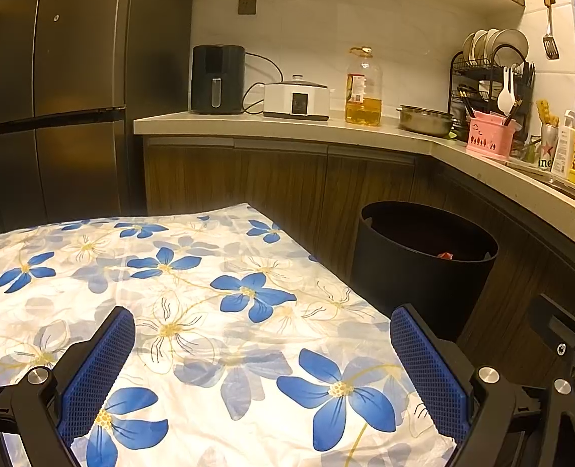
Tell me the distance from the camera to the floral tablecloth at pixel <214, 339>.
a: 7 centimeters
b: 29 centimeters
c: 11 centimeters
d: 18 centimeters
b
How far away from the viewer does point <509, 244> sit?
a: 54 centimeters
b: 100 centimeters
a
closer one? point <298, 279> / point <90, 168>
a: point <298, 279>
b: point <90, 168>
a
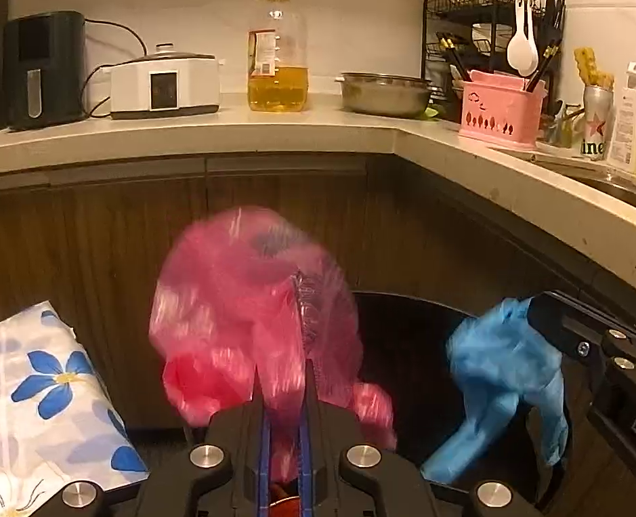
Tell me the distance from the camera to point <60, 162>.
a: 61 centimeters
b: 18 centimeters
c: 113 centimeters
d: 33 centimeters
a
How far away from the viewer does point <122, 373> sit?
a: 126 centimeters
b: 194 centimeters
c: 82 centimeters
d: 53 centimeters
c
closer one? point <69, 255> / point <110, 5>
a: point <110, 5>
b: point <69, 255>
b
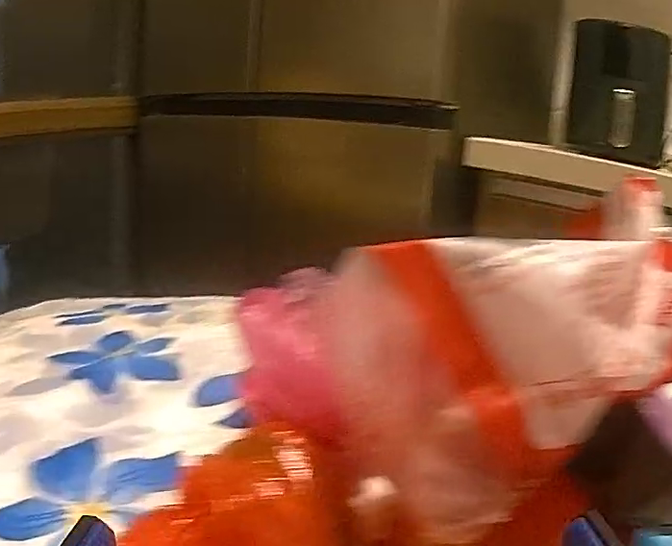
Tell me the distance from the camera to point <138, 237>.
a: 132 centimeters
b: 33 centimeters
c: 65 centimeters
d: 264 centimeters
a
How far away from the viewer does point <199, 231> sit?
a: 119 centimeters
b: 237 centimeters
a
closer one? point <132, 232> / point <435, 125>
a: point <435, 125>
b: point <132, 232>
a
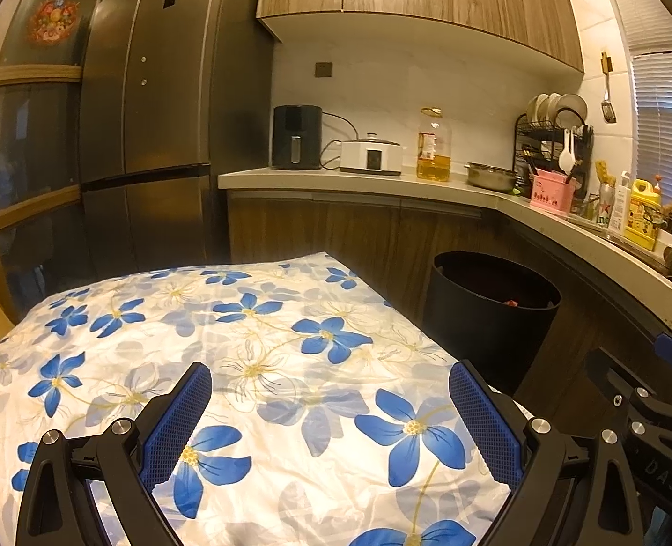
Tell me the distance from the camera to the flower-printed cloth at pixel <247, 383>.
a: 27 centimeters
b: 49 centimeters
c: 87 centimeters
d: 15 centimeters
a
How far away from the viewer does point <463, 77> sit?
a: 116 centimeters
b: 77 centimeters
a
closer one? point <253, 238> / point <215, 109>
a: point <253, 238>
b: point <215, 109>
b
